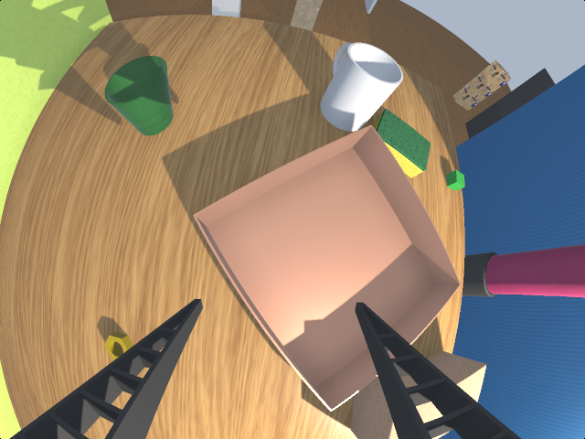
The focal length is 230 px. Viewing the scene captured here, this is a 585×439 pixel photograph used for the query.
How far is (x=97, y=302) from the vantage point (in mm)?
198

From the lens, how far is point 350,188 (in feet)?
0.96

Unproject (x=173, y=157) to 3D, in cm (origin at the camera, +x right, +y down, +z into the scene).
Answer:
(-15.2, -7.9, 25.5)

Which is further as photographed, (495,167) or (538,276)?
(495,167)

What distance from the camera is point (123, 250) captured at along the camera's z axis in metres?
0.22

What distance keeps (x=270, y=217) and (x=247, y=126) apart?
0.13m

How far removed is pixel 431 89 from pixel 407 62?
199.3 centimetres

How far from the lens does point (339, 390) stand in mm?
203

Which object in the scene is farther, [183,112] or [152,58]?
[183,112]

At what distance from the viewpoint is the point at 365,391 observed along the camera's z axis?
216 millimetres

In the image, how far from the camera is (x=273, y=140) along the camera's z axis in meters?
0.29

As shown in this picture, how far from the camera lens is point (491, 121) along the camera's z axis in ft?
4.46

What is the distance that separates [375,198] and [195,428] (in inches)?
15.89

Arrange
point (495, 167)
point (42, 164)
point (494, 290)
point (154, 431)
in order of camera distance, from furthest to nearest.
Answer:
1. point (495, 167)
2. point (494, 290)
3. point (42, 164)
4. point (154, 431)

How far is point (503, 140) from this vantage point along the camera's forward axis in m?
0.43

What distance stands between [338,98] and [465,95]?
2.45 metres

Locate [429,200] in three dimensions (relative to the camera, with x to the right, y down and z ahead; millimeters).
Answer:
(224, -31, 325)

